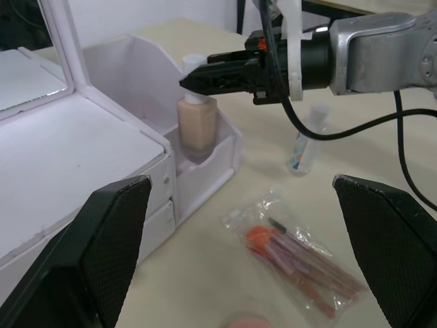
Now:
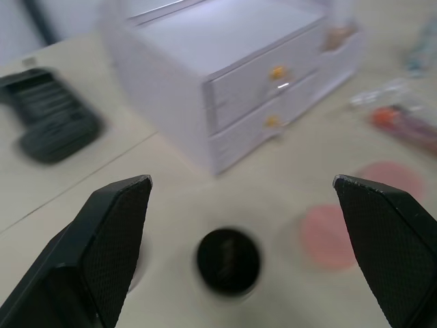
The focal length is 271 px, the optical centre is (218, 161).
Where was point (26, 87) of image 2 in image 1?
out of view
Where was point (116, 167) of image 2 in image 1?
out of view
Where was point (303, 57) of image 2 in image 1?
hidden
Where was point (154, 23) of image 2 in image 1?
out of view
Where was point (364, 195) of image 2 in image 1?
on the gripper
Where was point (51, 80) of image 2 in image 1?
out of view
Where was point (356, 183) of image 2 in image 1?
on the gripper
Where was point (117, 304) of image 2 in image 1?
on the gripper
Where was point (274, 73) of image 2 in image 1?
hidden
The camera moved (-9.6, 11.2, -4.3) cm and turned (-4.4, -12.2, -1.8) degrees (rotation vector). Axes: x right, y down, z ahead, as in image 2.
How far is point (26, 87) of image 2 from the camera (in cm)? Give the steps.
In image 1: out of view, so can't triangulate
Estimated depth ~ 37.9 cm
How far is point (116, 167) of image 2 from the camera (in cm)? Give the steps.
In image 1: out of view, so can't triangulate
Estimated depth ~ 31.4 cm
